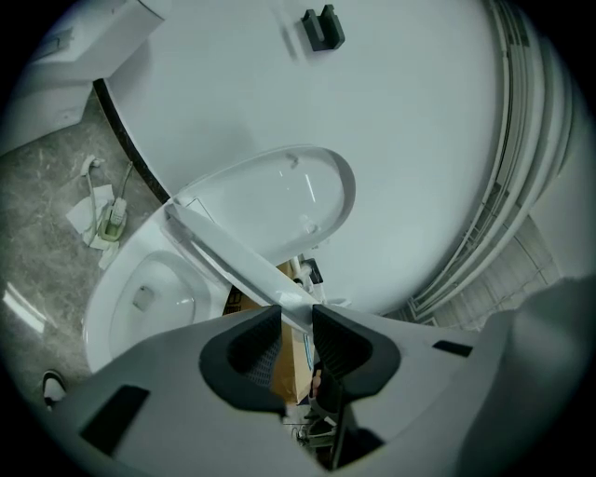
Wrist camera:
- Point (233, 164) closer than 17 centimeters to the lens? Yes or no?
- no
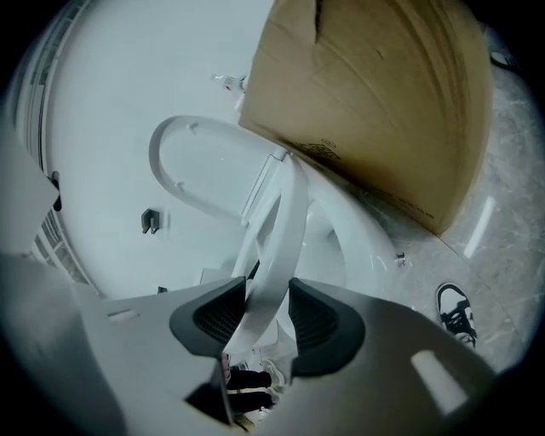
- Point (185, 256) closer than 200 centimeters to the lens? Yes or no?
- yes
